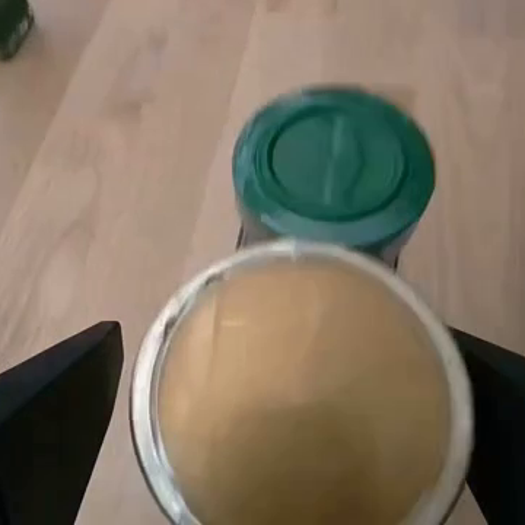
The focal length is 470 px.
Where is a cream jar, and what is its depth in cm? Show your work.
Location: (301, 387)
Edge pixels: (133, 382), (468, 382)
Size in the image = 468 - 133 = 335 px
Real size ≈ 5.6 cm
Depth = focal length × real size / size in the image = 470 × 5.6 / 335 = 7.9 cm
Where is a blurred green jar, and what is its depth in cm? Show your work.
Location: (333, 165)
Edge pixels: (232, 157), (434, 185)
Size in the image = √((434 - 232)² + (185 - 157)²) = 204 px
Real size ≈ 4.4 cm
Depth = focal length × real size / size in the image = 470 × 4.4 / 204 = 10.1 cm
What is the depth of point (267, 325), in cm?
8.6
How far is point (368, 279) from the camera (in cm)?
8.6
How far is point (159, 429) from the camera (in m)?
0.078
